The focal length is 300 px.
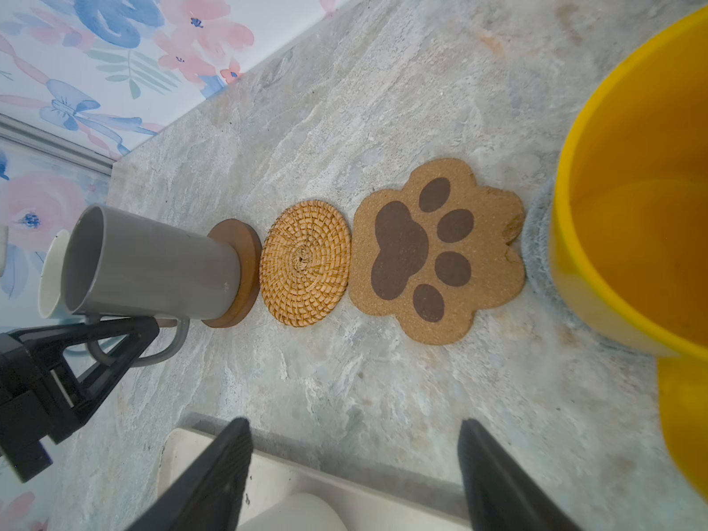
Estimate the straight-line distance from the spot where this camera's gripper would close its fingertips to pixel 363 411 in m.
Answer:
0.130

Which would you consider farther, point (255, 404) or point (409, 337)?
point (255, 404)

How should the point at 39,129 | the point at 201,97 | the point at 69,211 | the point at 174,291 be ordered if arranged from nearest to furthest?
the point at 174,291 → the point at 201,97 → the point at 39,129 → the point at 69,211

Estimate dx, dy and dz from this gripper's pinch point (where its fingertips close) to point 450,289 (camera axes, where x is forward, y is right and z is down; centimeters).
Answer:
(9.4, 6.2, -3.6)

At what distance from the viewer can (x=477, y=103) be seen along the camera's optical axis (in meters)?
0.206

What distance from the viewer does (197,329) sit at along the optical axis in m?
0.342

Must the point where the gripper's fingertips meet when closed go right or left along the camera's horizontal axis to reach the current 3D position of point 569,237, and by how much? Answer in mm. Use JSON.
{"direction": "right", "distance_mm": 58}

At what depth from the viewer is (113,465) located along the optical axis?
397 millimetres

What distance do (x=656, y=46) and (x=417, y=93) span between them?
0.180 m

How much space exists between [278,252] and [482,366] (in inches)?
7.66

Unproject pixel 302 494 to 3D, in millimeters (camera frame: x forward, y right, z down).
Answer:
(218, -37, 158)

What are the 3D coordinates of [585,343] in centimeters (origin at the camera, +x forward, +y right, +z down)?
(15.4, 12.0, 3.8)

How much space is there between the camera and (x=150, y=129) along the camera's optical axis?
0.537 meters

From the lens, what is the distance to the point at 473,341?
0.183 m

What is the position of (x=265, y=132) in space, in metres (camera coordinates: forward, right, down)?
(0.335, -0.100, -0.140)

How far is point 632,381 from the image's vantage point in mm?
142

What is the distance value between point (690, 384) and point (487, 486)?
0.097m

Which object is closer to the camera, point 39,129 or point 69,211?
point 39,129

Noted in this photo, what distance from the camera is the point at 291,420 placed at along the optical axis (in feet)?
0.814

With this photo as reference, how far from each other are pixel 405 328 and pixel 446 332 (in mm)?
28

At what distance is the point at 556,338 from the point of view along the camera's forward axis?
16.1 cm

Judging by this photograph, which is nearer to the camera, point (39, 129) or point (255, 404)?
point (255, 404)

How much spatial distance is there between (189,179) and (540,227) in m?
0.425

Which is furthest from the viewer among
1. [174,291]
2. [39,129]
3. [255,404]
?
[39,129]

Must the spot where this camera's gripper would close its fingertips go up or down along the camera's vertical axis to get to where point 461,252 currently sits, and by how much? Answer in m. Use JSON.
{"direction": "up", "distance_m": 0.058}

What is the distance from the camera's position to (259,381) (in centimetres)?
27.6

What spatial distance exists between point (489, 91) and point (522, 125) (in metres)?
0.035
